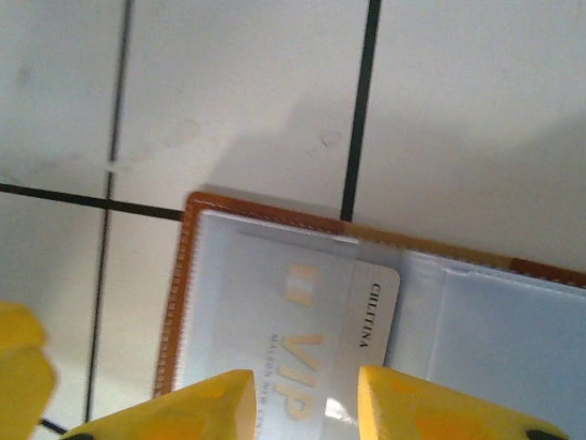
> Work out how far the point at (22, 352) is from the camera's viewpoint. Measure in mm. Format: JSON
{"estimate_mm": 105}
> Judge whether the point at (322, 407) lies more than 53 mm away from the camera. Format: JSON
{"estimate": true}
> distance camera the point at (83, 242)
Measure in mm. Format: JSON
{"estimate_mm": 175}
